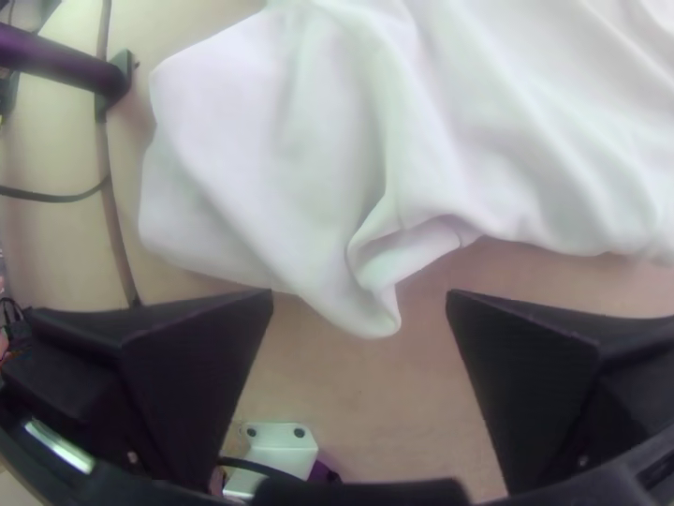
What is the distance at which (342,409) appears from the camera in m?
0.192

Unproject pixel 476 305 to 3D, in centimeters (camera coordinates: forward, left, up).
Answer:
(8.9, -4.1, -1.7)

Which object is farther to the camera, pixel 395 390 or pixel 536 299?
pixel 395 390

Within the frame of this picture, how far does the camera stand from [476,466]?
0.180 m

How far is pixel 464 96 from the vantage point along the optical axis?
0.133 metres

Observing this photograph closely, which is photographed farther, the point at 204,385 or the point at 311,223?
the point at 311,223

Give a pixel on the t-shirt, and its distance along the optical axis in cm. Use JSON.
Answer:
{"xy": [287, 159], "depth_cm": 13.1}

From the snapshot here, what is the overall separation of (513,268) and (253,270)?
0.133 meters

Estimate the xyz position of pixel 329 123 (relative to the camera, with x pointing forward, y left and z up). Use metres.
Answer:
(0.125, 0.003, 0.053)

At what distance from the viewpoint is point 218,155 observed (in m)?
0.128

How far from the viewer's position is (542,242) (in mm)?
135

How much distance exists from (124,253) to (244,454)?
0.603ft

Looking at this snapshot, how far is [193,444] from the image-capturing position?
6.7 centimetres

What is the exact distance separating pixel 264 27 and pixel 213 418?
171 mm

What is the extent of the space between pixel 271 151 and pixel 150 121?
0.444ft

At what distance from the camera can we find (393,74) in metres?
0.115

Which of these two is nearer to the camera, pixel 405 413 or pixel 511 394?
pixel 511 394

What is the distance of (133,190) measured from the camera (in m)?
0.204
